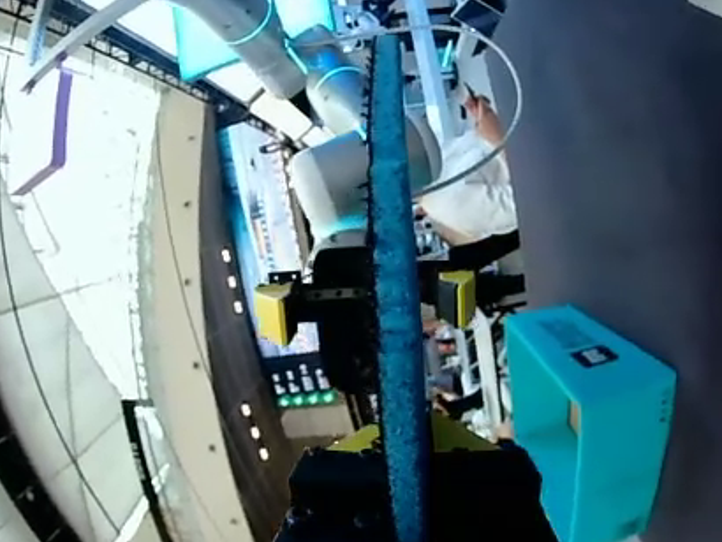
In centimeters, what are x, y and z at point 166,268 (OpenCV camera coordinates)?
(-297.3, -3.6, 511.5)

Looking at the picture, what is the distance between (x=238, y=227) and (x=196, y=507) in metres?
4.832

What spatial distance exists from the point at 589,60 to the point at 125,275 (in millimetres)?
5437

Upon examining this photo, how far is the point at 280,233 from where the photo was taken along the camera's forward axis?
671.2 centimetres

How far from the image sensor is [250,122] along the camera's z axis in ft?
20.690

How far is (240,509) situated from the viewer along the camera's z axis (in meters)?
4.918

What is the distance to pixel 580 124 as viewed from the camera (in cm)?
46.2

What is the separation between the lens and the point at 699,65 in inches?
7.33

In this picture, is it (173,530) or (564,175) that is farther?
(173,530)

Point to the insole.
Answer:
(397, 277)

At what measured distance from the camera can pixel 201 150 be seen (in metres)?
5.885

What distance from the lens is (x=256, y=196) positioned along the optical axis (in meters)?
6.571

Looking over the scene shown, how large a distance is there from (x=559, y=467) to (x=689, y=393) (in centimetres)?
38.3

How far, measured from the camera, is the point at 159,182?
16.600 ft

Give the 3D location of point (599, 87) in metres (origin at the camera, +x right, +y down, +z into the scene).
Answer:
(0.308, -0.250, 0.376)

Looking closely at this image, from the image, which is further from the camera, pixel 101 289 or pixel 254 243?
pixel 254 243

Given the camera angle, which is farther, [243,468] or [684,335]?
[243,468]

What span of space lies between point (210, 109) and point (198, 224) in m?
2.327
